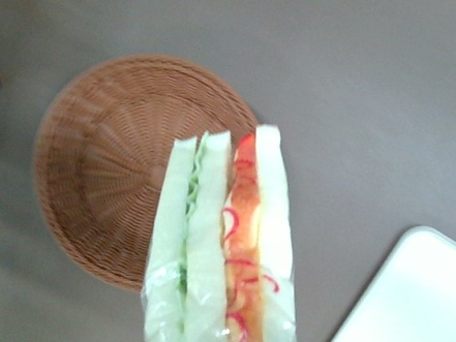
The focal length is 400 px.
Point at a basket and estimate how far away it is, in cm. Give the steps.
Location: (110, 128)
Edge pixels: (61, 245), (190, 63)
Apparent span = sqrt((190 - 61)^2 + (245 - 63)^2) = 223 px
Real span: about 27.6 cm
Depth = focal length * real span / apparent span = 400 * 27.6 / 223 = 49.5 cm
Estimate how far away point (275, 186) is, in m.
0.142
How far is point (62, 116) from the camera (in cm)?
49.1
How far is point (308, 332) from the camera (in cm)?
57.5
